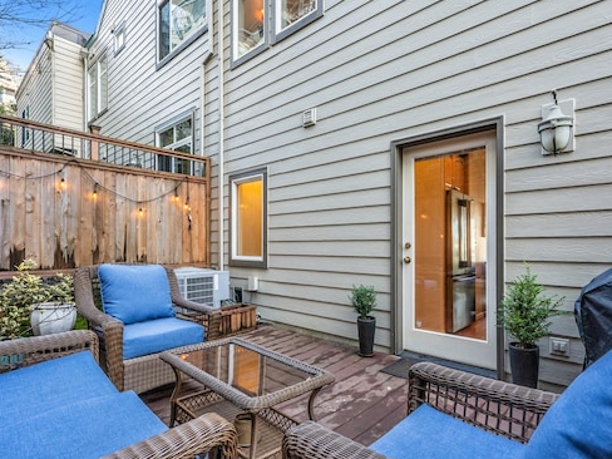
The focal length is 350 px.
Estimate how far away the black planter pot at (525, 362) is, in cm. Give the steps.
Edges: (521, 343), (521, 386)
True size: about 29.4 cm
Size in pixels = 386 - 343 = 43 px
Depth = focal length * true size / size in pixels = 350 * 29.4 / 43 = 239.3 cm
